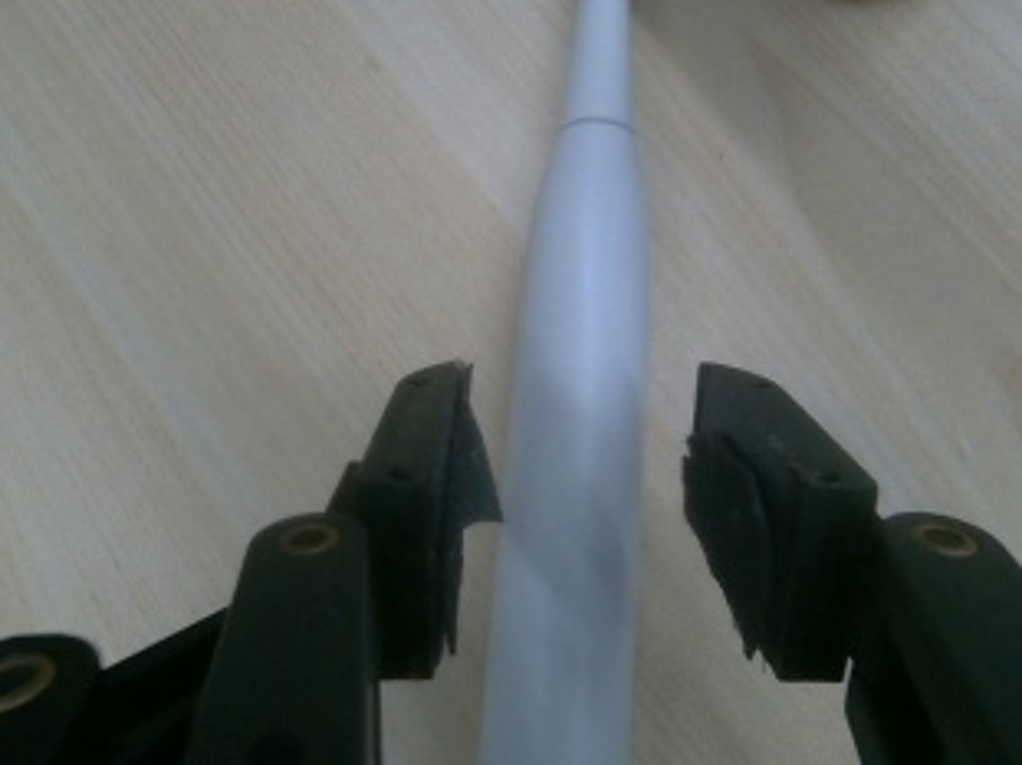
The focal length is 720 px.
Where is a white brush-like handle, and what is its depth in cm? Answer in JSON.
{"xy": [557, 723], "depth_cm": 9.5}
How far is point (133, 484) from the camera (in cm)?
14.4
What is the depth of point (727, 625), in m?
0.139
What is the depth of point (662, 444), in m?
0.145
